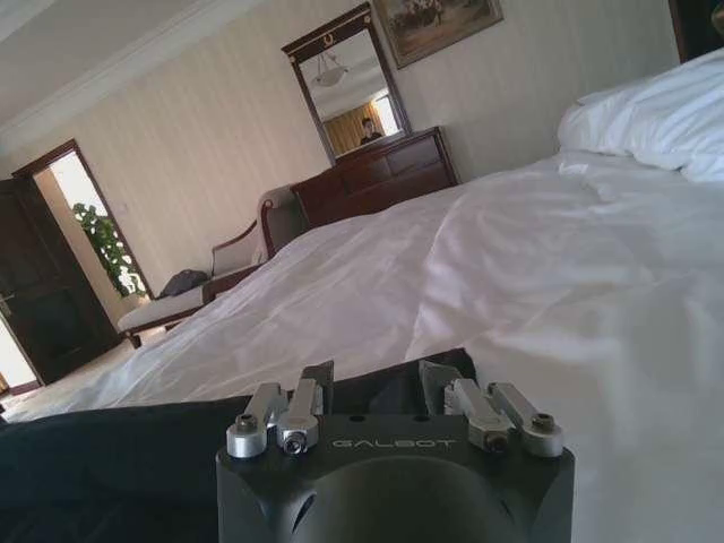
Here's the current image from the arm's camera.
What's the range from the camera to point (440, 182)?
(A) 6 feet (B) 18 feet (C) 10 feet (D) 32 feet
C
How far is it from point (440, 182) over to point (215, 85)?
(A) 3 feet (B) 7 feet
B
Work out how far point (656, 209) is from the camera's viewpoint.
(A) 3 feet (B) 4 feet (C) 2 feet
C
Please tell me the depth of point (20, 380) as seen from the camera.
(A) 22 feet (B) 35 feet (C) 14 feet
C
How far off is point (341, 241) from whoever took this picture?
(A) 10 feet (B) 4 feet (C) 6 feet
B
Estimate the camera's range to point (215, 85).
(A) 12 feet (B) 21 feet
A
